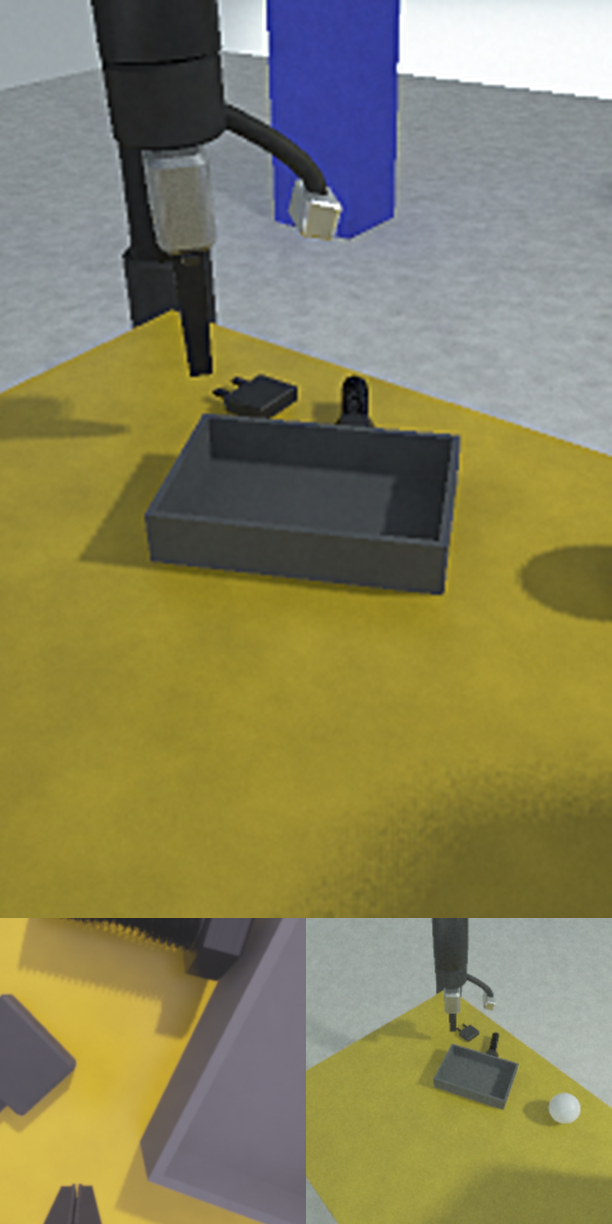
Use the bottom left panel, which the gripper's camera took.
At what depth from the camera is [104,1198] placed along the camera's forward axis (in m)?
0.174

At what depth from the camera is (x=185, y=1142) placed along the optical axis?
168mm

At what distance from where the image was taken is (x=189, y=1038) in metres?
0.156

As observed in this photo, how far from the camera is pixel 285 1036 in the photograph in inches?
6.29

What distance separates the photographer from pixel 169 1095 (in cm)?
15.0

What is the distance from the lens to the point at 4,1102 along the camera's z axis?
13.7 cm

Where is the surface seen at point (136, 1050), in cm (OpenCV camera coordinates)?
(-0.8, -1.0, 15.4)

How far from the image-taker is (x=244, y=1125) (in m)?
0.169

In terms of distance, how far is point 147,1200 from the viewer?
0.178m

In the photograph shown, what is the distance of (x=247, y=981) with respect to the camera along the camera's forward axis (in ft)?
0.393
